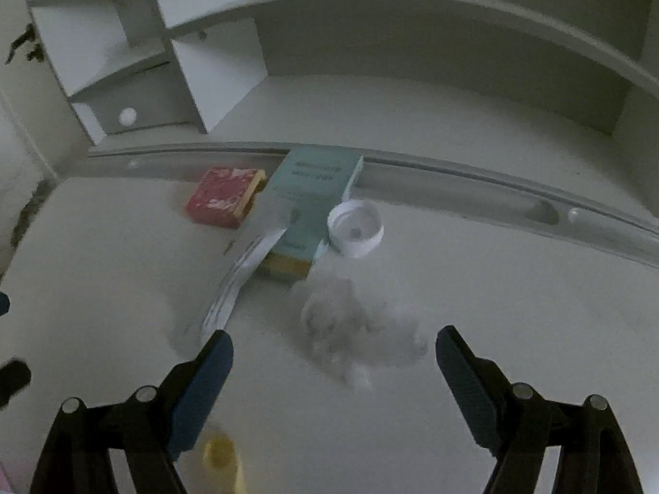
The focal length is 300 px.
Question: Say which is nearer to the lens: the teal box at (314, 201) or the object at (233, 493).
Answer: the object at (233, 493)

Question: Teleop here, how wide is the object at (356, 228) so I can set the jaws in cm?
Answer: approx. 3.0 cm

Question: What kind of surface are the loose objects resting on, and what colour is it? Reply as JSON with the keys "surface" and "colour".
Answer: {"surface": "flat desk or tabletop", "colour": "white"}

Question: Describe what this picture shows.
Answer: A robot gripper's two dark fingers reach over a pale surface holding a few small items, including a red box, a teal box, a round white object and a fluffy wad, with open shelving behind.

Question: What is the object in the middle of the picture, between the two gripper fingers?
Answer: It is a fluffy, crumpled grey-white wad that looks like cotton or tissue.

